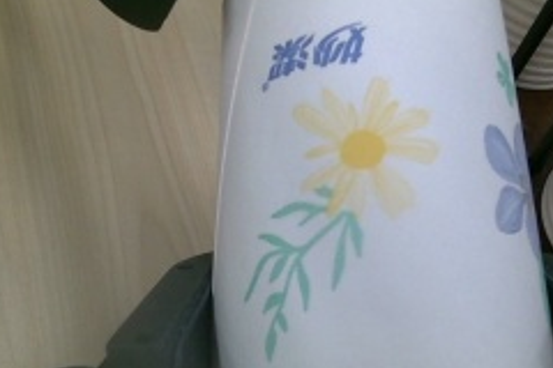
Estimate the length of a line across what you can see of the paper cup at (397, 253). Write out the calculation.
True size ≈ 4.3 cm
Edges: (215, 253), (538, 253)
Apparent size = 538 - 215 = 323 px
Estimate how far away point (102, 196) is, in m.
0.206
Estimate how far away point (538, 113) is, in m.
0.223
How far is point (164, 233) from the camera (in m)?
0.202
